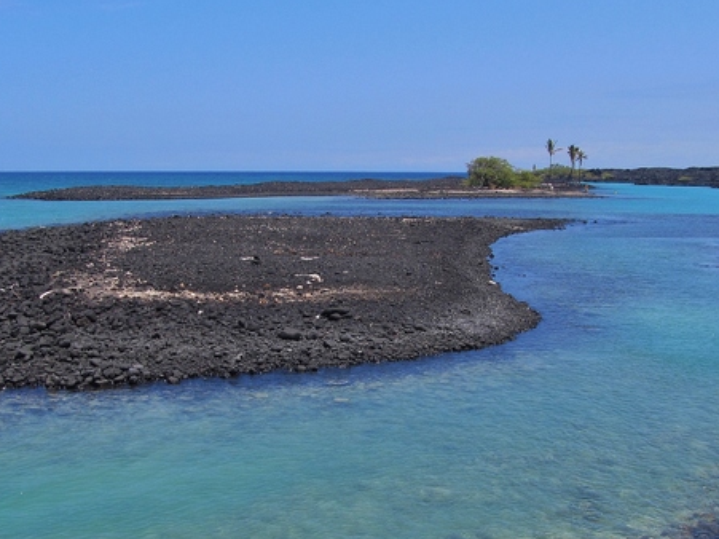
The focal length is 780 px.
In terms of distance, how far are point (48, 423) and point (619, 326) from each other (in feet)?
55.6

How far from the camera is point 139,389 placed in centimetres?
1620

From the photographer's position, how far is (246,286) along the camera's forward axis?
24.6 meters

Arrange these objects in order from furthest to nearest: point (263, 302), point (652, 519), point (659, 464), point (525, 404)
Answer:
point (263, 302) > point (525, 404) > point (659, 464) > point (652, 519)

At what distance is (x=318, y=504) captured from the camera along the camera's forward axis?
11.2 meters

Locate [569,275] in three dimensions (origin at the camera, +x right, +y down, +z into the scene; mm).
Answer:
(9347, 253, 34952)

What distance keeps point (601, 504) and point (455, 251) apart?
27.7 meters

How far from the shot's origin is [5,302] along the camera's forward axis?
2199 cm

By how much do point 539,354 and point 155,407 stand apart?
32.5ft

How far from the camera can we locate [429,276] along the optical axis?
28.6 m

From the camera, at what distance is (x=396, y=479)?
12149 millimetres

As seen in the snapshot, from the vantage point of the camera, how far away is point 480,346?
2039 centimetres

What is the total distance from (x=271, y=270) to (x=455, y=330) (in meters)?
8.42

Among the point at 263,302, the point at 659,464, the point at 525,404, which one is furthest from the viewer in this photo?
the point at 263,302

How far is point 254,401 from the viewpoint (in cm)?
1569

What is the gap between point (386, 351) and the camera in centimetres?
1910

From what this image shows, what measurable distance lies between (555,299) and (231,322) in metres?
13.2

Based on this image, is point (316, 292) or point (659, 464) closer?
point (659, 464)

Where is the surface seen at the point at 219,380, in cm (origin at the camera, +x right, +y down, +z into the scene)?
(-305, 241, 1692)

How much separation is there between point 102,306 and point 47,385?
5.44 m

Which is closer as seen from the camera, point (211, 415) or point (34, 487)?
point (34, 487)

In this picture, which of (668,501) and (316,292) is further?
(316,292)

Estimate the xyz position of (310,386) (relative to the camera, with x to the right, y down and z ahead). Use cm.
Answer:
(-106, 251, 1668)
